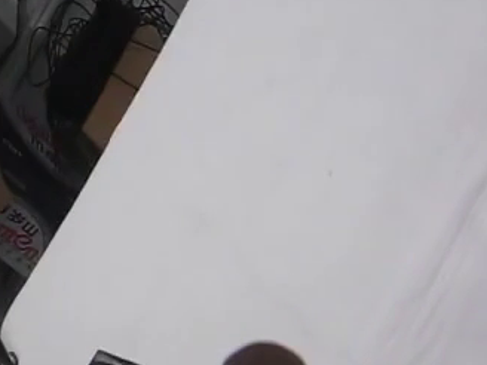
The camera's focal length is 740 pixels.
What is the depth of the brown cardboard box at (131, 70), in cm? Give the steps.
Actual size ≈ 29.7 cm
Edge pixels: (91, 140), (155, 29)
Size in the image = √((155 − 91)² + (140 − 29)²) = 128 px
Distance from the camera = focal length × actual size ÷ size in the image = 740 × 29.7 ÷ 128 = 171.7 cm
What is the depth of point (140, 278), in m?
0.56
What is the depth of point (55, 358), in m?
0.57
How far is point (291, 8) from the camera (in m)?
0.58
